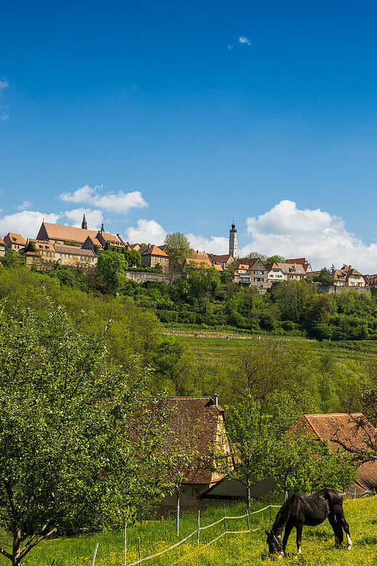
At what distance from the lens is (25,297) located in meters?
60.8

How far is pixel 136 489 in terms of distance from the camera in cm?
1252

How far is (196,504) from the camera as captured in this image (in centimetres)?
3239

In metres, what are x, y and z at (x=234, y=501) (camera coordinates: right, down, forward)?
(3.04, 14.59, 32.64)

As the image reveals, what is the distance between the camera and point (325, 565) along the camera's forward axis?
1157 cm

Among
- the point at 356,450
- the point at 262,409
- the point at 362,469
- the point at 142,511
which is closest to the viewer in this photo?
the point at 142,511

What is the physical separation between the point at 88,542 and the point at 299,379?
4138 cm

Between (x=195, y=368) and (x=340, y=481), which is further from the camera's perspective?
(x=195, y=368)

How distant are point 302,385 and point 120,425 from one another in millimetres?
44909

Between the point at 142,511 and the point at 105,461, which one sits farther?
the point at 142,511

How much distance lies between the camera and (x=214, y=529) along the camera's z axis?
20.2 metres

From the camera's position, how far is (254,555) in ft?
45.2

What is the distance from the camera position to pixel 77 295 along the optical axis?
231ft

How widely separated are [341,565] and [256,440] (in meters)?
15.7

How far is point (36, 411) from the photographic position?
36.9ft

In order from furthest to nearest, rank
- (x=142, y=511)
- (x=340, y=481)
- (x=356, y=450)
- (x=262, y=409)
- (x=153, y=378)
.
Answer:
(x=153, y=378) > (x=262, y=409) > (x=340, y=481) > (x=356, y=450) > (x=142, y=511)

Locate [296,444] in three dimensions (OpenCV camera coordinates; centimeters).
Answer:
(585, 876, 2633)

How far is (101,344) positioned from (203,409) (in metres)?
25.5

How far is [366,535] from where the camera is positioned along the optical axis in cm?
1549

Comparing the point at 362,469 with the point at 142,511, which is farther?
the point at 362,469

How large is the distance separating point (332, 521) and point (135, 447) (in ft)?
20.4

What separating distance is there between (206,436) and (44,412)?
2591cm

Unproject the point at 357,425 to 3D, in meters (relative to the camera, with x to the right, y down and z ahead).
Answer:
(6.33, 5.34, 18.26)
